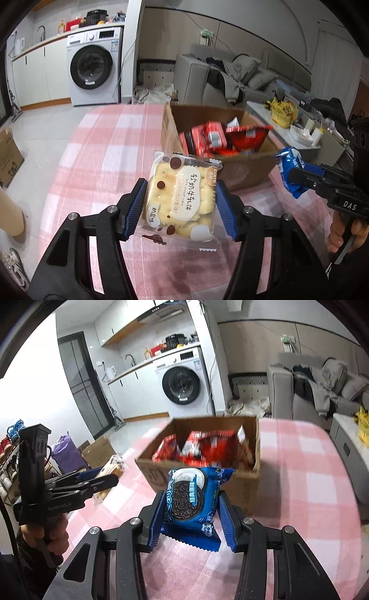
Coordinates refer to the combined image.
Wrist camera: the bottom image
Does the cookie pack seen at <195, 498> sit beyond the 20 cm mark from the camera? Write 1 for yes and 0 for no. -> 0
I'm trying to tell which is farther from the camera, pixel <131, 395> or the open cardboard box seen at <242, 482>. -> pixel <131, 395>
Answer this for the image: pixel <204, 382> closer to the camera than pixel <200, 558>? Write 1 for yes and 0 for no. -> 0
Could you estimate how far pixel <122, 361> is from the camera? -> 229.8 cm
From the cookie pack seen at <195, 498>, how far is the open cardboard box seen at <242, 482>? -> 8.1 cm
